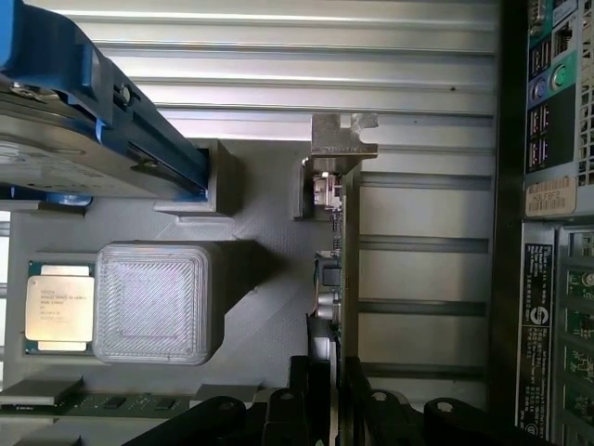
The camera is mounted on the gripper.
**How far does the camera sit from the hard drive located at (x=55, y=158)? Roughly is fine.**
It's about 0.13 m away.

**Depth of the square silver chip located at (x=57, y=306) from the viewer? Roughly is fine.**
I'd estimate 0.21 m.

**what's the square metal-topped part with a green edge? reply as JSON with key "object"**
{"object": "CPU"}

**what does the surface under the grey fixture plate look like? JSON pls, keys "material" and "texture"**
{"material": "metal", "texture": "ridged, with parallel slots"}

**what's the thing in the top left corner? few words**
hard drive in a blue caddy

